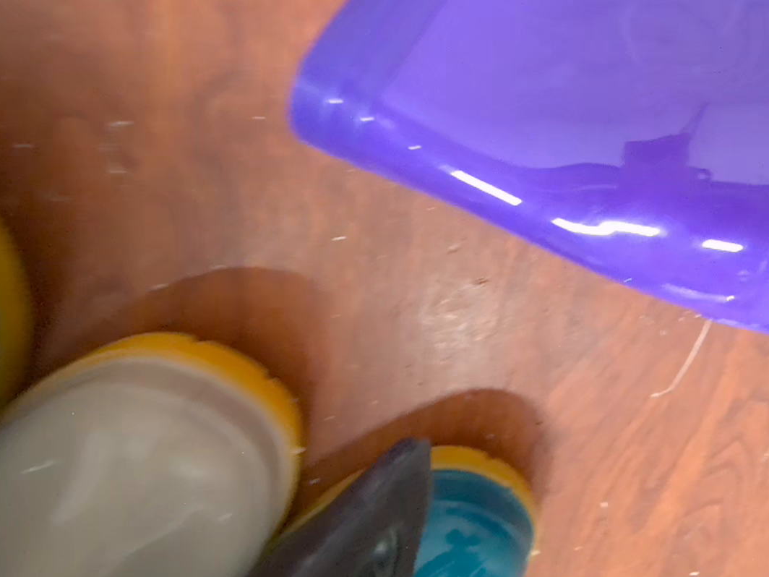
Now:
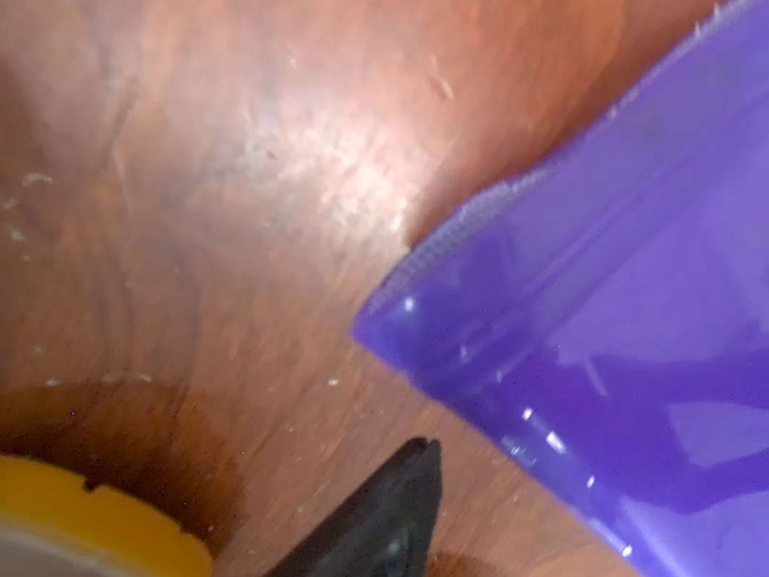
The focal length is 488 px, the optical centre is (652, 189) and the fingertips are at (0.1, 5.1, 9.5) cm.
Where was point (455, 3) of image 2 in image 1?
out of view
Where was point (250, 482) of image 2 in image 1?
[310, 347]
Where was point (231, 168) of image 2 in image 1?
[229, 84]
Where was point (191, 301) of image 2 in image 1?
[230, 193]
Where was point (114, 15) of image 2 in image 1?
out of view
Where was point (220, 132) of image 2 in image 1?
[216, 59]
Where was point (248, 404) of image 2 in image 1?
[288, 272]
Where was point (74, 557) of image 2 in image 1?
[194, 379]
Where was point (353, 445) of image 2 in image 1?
[372, 296]
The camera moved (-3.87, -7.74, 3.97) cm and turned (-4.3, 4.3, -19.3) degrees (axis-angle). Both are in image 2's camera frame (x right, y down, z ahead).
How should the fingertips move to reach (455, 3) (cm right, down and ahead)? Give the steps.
In image 1: out of view, so can't triangulate
Depth: about 8.4 cm
Right of the camera: about -3.4 cm
Down from the camera: about -3.0 cm
From the fingertips = (right, down, depth) - fingertips = (-3.4, -3.0, 8.4) - (0.1, 5.1, 9.5) = (-3.5, -8.1, -1.1) cm
Between the fingers? no
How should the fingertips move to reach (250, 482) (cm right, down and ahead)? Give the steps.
In image 1: (310, 347)
Lens distortion: small
Without the rotation = (310, 347) rotated by (4.3, -4.3, 19.3) degrees = (228, 184)
Shift in y = 184 - 482 = -298 px
Pixels from centre = 184 - 189 = -5 px
Depth = (focal length * move down - pixels from centre * move ahead) / shift = (488 * (-7.74) - (-5) * 3.97) / (-298) = (-3777.12 - (-19.85)) / (-298) = -3757.27 / (-298) = 12.6 cm
Right of the camera: about -10.4 cm
Down from the camera: about 7.1 cm
From the fingertips = (right, down, depth) - fingertips = (-10.4, 7.1, 12.6) - (0.1, 5.1, 9.5) = (-10.5, 2.0, 3.1) cm
Between the fingers? no
